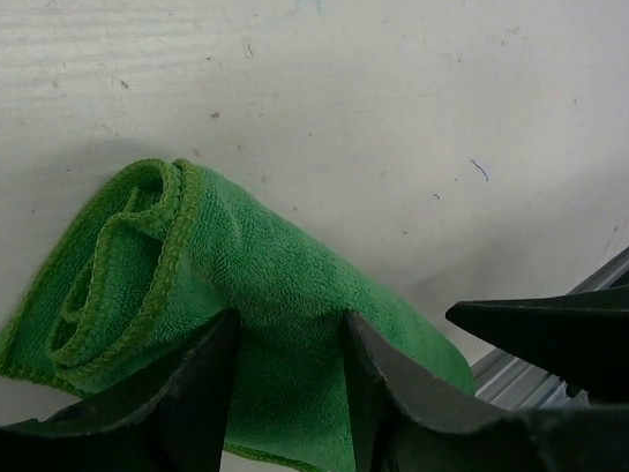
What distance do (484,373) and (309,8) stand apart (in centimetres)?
26.3

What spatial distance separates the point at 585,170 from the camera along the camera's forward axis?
37.8cm

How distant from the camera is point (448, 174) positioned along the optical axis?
26.0 centimetres

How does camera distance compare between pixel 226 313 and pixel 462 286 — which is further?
pixel 462 286

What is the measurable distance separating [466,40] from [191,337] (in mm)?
225

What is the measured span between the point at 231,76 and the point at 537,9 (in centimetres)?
23.4

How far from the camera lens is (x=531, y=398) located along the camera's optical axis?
14.51 inches

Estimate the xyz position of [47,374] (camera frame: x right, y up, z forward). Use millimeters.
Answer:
(-85, -44, 141)

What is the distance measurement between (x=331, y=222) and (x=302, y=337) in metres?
0.073

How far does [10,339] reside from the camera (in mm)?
133

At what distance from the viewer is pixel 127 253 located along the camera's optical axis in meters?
0.133

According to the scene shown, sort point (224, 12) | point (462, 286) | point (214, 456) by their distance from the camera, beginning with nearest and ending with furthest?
point (214, 456)
point (224, 12)
point (462, 286)

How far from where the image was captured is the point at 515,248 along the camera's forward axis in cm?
32.2

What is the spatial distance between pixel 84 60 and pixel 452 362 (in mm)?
182

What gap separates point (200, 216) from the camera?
13.4cm

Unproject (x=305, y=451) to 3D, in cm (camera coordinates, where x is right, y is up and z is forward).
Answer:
(-0.3, -7.6, 15.8)

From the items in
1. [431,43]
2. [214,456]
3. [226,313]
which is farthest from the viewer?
[431,43]

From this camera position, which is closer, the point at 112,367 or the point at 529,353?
the point at 112,367

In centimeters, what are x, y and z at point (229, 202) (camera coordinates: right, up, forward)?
(-2.8, 1.1, 14.6)

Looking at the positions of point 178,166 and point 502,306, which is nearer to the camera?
point 178,166

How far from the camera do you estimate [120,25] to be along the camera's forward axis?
0.143 meters

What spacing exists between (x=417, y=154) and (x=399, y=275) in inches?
2.59

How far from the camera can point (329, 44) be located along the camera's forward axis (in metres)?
0.194
